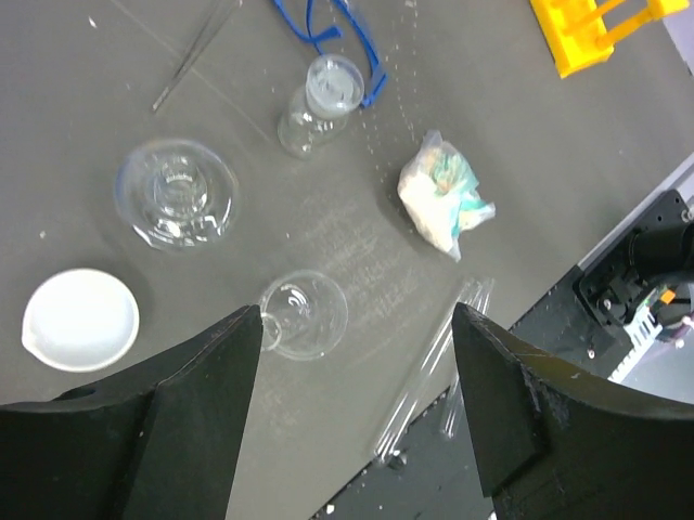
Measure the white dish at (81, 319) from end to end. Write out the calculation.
Real span ≈ 6.6 cm
Edge pixels: (73, 372), (88, 269)
Span in the image = √((88 − 73)² + (372 − 269)²) = 104 px
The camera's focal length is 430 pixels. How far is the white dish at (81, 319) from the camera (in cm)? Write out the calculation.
Depth = focal length × real span ÷ span in the image = 430 × 6.6 ÷ 104 = 27.3 cm
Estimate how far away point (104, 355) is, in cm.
27.5
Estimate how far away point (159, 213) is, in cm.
25.9
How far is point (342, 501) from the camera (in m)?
0.34
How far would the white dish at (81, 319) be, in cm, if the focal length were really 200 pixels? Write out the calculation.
Depth = focal length × real span ÷ span in the image = 200 × 6.6 ÷ 104 = 12.7 cm
